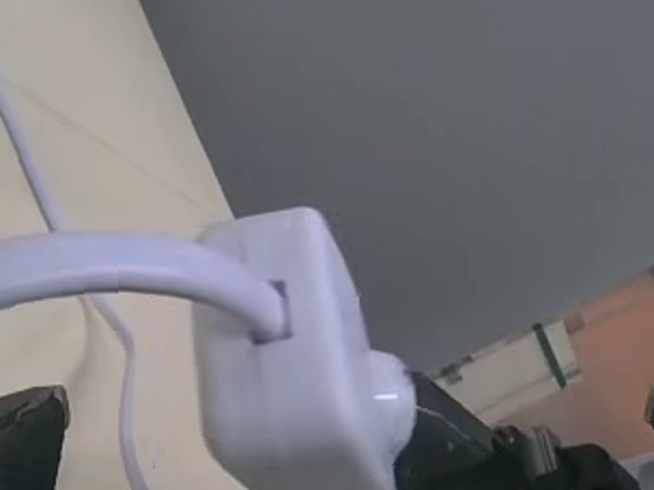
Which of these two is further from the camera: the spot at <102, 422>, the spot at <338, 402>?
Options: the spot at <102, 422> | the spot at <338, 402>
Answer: the spot at <102, 422>
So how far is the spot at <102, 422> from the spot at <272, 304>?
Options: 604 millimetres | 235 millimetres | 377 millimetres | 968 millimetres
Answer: 235 millimetres
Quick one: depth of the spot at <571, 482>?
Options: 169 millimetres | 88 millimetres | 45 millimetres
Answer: 169 millimetres
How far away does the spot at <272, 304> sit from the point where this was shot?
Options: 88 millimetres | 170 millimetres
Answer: 88 millimetres
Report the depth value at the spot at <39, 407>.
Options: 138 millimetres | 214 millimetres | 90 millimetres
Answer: 90 millimetres
